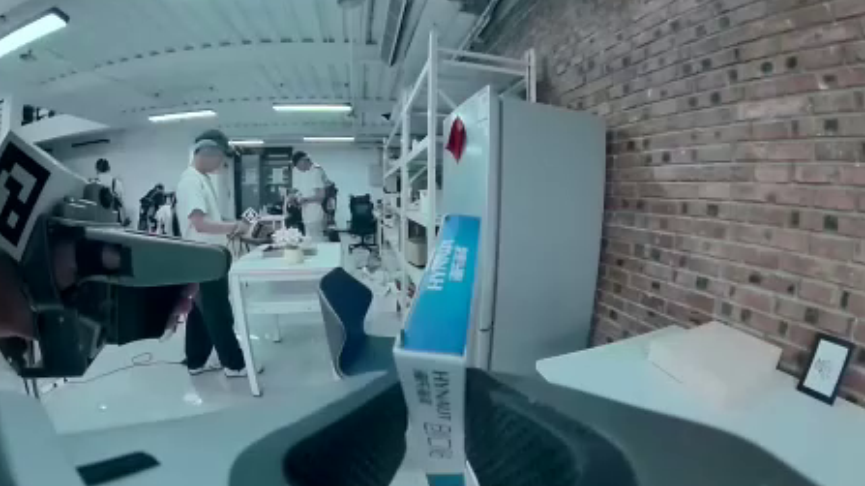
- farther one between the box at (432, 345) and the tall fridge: tall fridge
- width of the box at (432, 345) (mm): 23
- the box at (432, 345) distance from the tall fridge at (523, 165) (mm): 960
